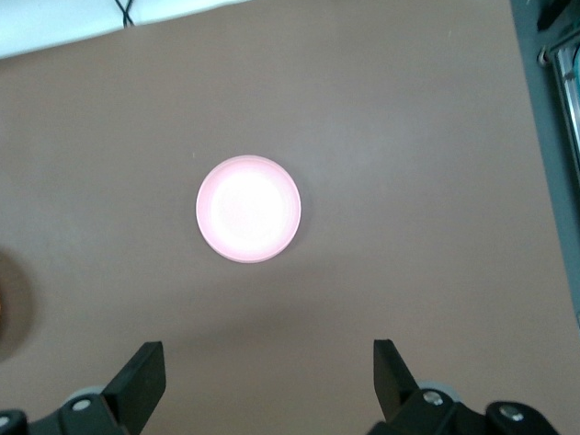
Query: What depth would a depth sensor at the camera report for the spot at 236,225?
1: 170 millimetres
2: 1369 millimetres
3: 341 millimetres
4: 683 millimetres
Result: 4
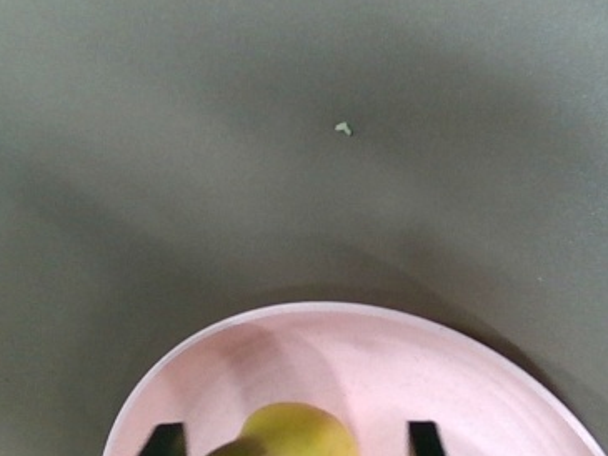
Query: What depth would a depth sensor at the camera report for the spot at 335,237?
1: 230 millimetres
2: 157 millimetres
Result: 1
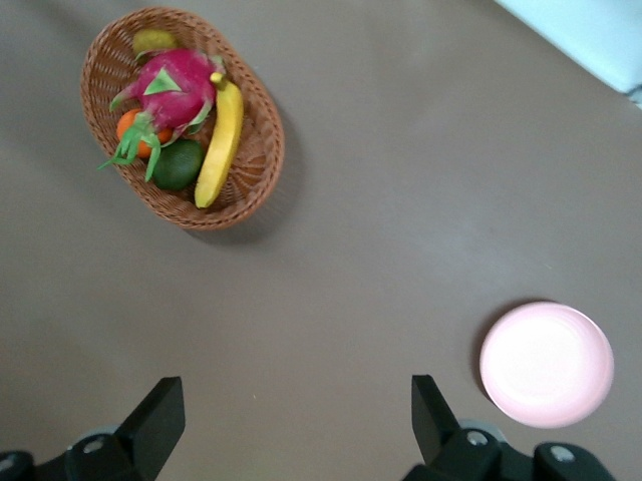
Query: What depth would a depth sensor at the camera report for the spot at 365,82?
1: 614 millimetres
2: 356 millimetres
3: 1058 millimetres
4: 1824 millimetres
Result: 1
